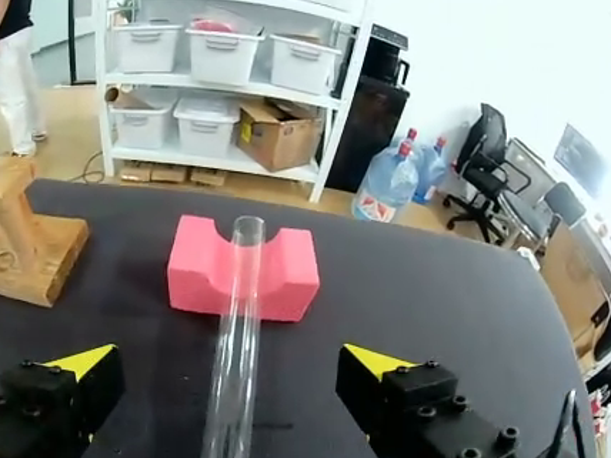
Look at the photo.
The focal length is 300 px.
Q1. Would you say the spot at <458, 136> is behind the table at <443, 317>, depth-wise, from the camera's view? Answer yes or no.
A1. yes

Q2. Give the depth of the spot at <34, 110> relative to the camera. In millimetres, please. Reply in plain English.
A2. The spot at <34, 110> sits 1277 millimeters from the camera.

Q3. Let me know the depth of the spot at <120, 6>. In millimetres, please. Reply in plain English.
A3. Relative to the camera, the spot at <120, 6> sits at a depth of 1066 millimeters.

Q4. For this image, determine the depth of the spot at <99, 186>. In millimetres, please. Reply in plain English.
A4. The range from the camera to the spot at <99, 186> is 216 millimeters.

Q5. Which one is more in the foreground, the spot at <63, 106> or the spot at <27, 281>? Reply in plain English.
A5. Of the spot at <27, 281> and the spot at <63, 106>, the one nearer the lens is the spot at <27, 281>.

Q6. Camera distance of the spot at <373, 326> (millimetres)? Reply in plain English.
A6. The distance between the lens and the spot at <373, 326> is 195 millimeters.

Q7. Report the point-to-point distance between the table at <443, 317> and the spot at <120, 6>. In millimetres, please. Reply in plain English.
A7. Taking depth into account, the table at <443, 317> and the spot at <120, 6> are 1861 millimeters apart.

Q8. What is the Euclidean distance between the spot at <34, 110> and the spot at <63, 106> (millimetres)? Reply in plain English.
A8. The distance from the spot at <34, 110> to the spot at <63, 106> is 801 millimeters.

